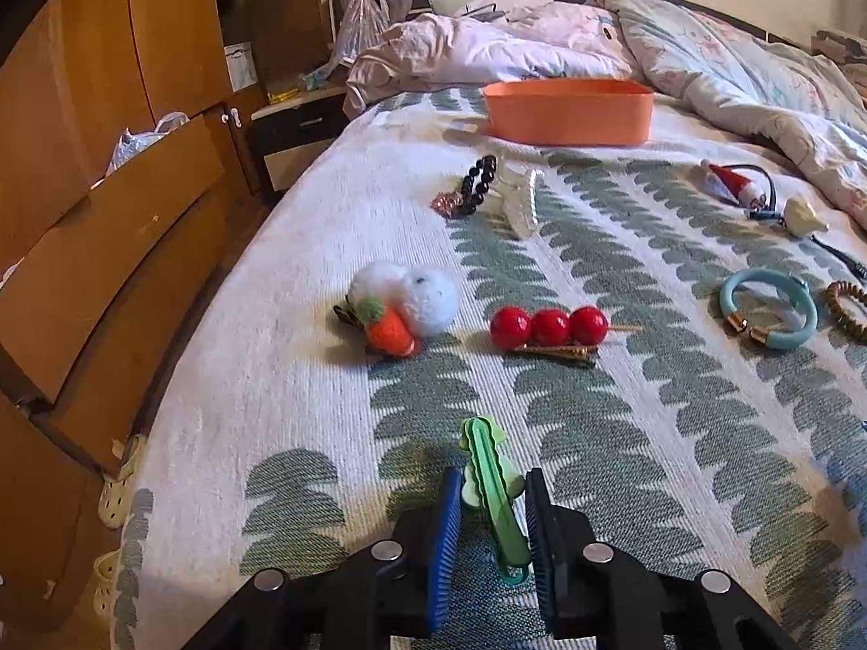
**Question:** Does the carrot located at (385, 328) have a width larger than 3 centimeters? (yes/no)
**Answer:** no

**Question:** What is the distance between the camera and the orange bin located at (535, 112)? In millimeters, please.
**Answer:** Around 343 millimeters.

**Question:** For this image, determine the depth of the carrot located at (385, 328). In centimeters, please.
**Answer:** 15.8 centimeters.

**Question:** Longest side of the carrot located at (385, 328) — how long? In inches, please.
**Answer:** Probably 1.2 inches.

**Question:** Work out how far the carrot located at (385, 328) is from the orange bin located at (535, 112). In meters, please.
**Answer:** About 0.339 meters.

